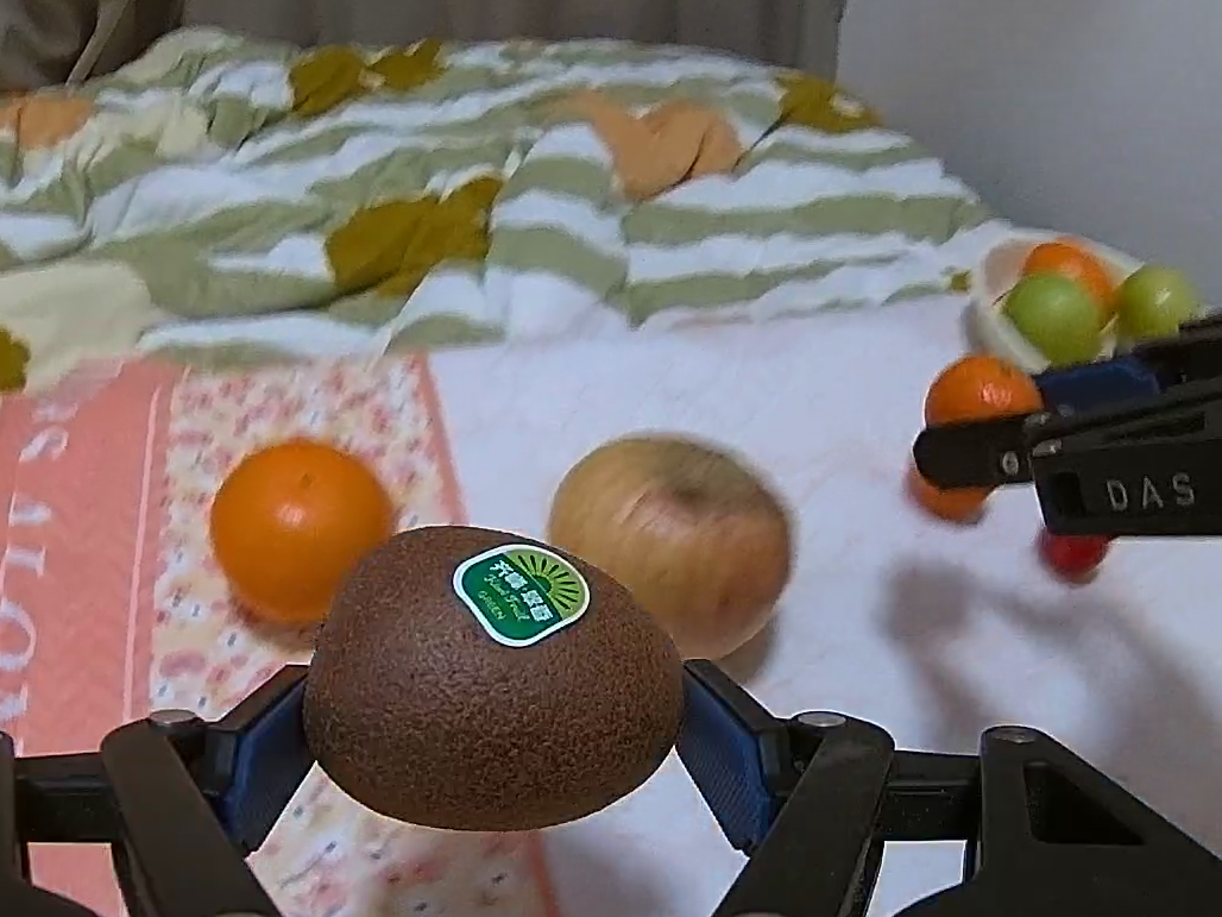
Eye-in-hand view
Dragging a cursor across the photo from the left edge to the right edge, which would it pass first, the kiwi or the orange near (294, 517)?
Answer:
The orange
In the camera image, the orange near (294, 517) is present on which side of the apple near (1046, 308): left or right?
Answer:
Left
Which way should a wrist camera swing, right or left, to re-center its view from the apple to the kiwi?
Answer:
Left
